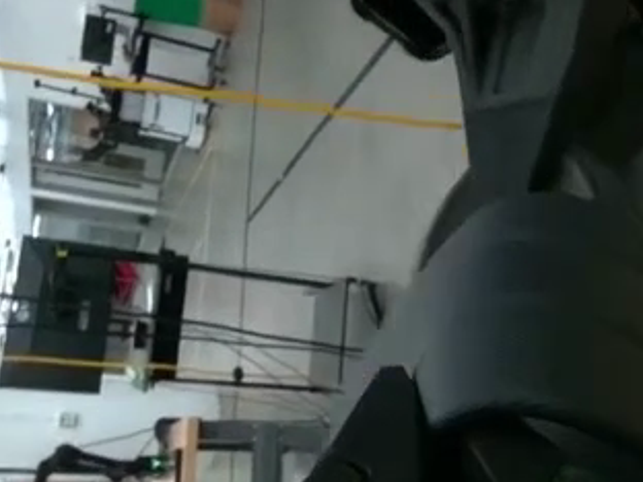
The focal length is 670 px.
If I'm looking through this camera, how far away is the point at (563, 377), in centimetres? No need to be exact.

8 centimetres

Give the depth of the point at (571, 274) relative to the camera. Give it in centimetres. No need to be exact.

10 centimetres

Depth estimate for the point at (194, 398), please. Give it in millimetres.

2948 millimetres

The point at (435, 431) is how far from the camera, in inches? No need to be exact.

3 inches

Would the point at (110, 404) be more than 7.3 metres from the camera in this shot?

no

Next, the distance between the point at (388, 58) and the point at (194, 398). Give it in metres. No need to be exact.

1.87 metres

